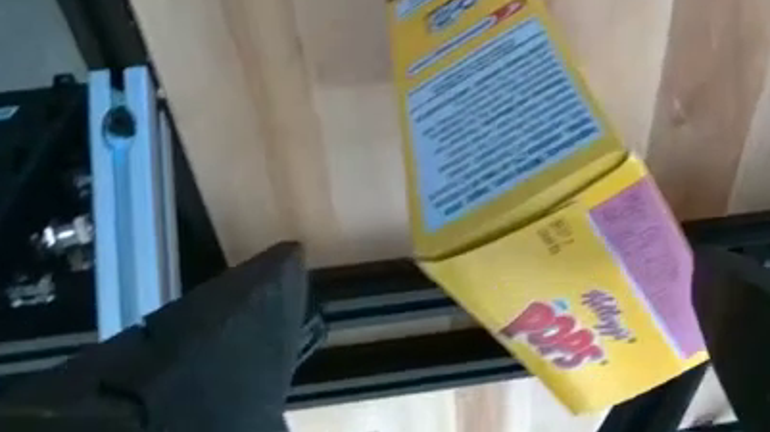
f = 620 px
Measured in the wrist cam image, the yellow box seen at (534, 206)'s vertical distance from the end effector's aim line is 1.2 centimetres up.
The lateral shift required before the jaws line up with the yellow box seen at (534, 206) is 0.5 centimetres right.
